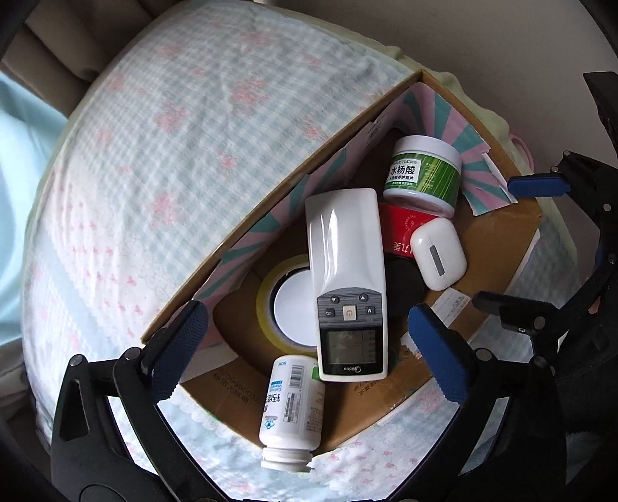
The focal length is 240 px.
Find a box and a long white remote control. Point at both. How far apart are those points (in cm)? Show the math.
Box: pixel (230, 385), depth ≈ 17.7 cm
Long white remote control: pixel (346, 255), depth ≈ 17.3 cm
Gap across the image ≈ 15.8 cm
Depth gap = 17.7 - 17.3 = 0.4 cm
Straight-line distance = sqrt(gap across the image^2 + depth gap^2) = sqrt(15.8^2 + 0.4^2) = 15.8 cm
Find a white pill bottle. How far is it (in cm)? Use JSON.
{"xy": [290, 429], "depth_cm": 13.1}
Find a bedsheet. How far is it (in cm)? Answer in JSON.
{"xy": [228, 93], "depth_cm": 24.5}
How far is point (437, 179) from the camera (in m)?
0.164
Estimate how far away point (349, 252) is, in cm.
17.3
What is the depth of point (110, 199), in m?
0.248
